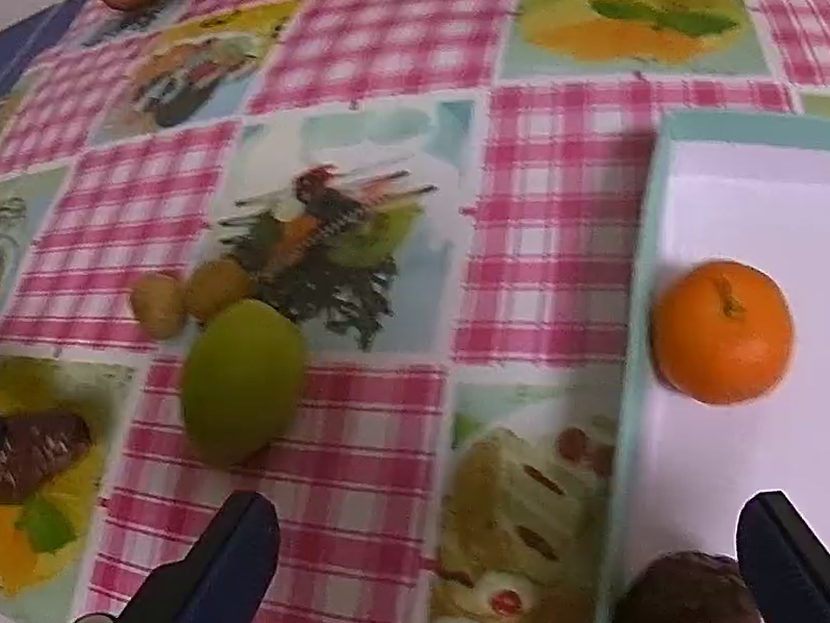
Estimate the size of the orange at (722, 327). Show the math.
Physical size ~ 3.7 cm
Opposite edges: (722, 260), (722, 403)
Size in pixels = 403 - 260 = 143 px
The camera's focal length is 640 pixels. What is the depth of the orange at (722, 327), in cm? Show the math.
Depth = focal length * physical size / size in pixels = 640 * 3.7 / 143 = 16.6 cm
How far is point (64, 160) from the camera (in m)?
0.308
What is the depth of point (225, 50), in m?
0.320
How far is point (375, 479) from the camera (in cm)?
18.6
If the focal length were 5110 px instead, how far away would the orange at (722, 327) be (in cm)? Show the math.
Depth = focal length * physical size / size in pixels = 5110 * 3.7 / 143 = 132.2 cm
